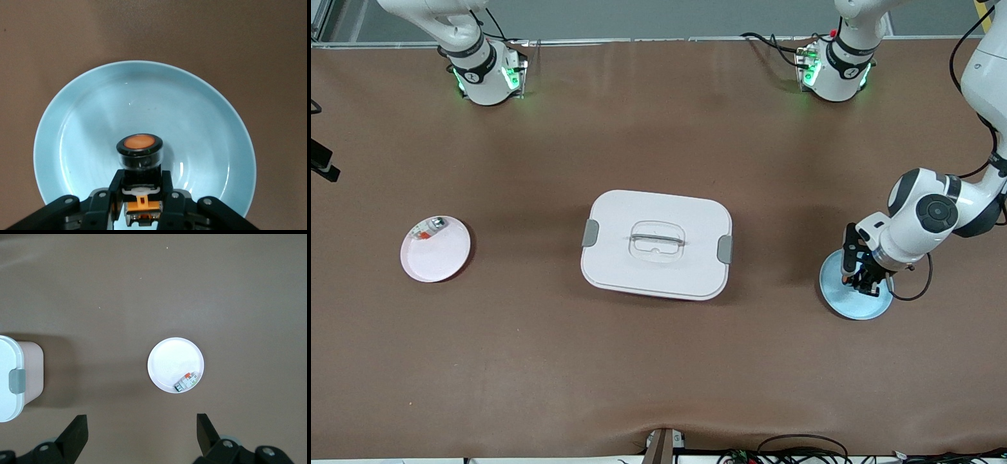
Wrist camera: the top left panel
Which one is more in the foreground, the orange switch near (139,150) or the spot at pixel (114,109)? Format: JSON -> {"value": "orange switch near (139,150)"}
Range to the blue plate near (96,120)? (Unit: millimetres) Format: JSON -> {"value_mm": 162}
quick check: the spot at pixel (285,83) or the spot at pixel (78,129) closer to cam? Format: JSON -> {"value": "spot at pixel (285,83)"}
